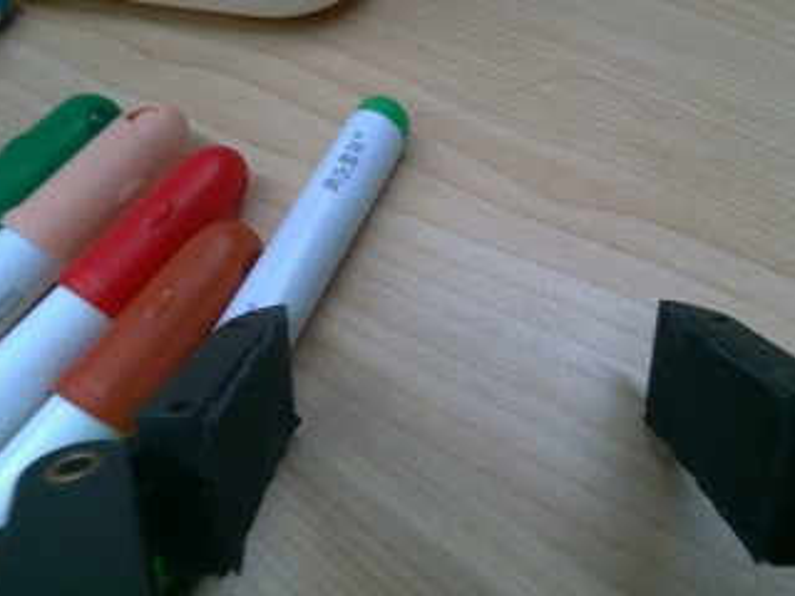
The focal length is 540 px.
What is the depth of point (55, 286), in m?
0.120
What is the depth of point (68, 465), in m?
0.061
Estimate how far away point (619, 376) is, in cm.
11.0
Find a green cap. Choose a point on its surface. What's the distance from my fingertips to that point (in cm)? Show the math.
Where the fingertips would meet: pixel (469, 329), depth: about 11.2 cm
Green cap: pixel (40, 150), depth: about 12.7 cm
Forward = object depth - fingertip depth = 12.7 - 11.2 = 1.5 cm
Right of the fingertips: about -10.0 cm
Down from the fingertips: about -4.2 cm
Total distance = sqrt(forward^2 + right^2 + down^2) = sqrt(1.5^2 + (-10.0)^2 + (-4.2)^2) = 10.9 cm
